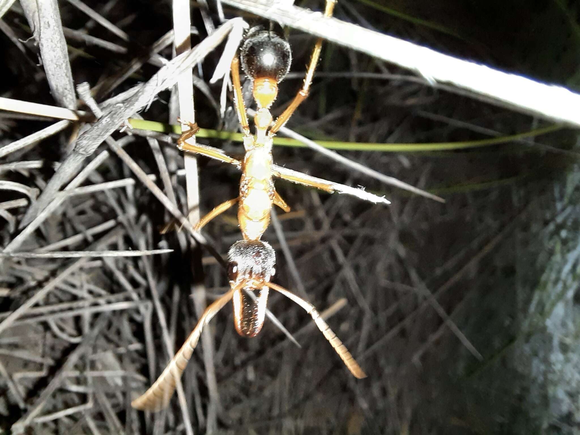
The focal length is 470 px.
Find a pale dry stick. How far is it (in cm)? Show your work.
Position in the image: (125, 113)
Endpoints: (20, 223), (234, 18)
Span in the image = √((234 − 20)² + (223 − 18)²) = 296 px
Physical span ≈ 2.3 cm
Distance from the camera = focal length × physical span / span in the image = 470 × 2.3 / 296 = 3.7 cm
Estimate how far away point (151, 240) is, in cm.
5.4
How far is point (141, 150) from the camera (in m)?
0.051
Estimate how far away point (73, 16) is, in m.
0.050
